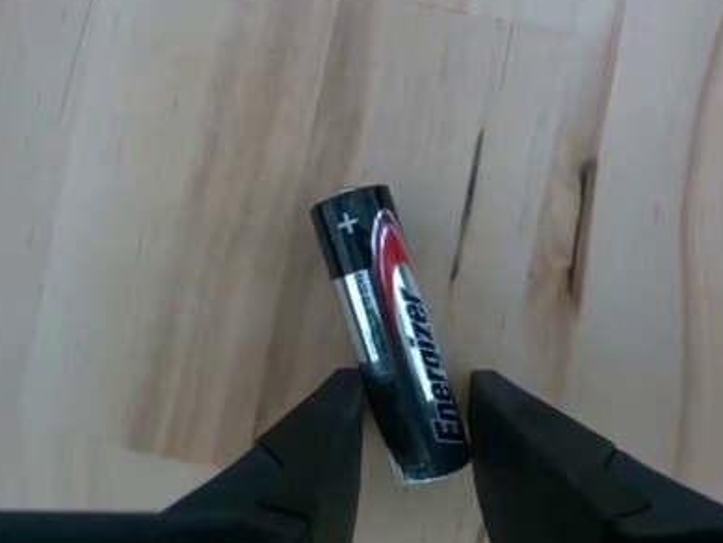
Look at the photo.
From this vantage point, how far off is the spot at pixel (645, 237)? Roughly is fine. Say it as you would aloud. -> one hundred eight millimetres
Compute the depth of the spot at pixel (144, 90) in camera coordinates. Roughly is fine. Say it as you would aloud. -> one hundred eleven millimetres
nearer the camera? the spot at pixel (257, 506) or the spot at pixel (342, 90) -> the spot at pixel (257, 506)
